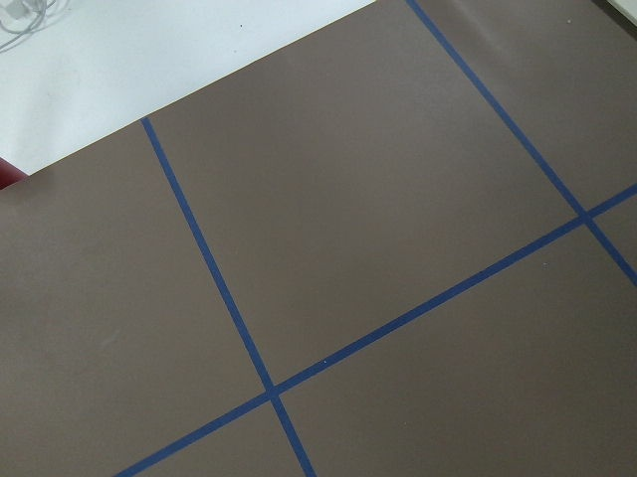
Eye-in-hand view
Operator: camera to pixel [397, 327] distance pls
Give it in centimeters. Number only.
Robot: 51.4
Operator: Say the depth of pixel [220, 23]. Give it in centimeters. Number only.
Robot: 79.7
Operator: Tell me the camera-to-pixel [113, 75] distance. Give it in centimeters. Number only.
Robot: 78.7
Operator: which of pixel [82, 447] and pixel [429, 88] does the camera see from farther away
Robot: pixel [429, 88]
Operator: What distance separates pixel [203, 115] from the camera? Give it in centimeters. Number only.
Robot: 62.4
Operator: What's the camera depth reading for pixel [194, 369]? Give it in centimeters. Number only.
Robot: 52.1
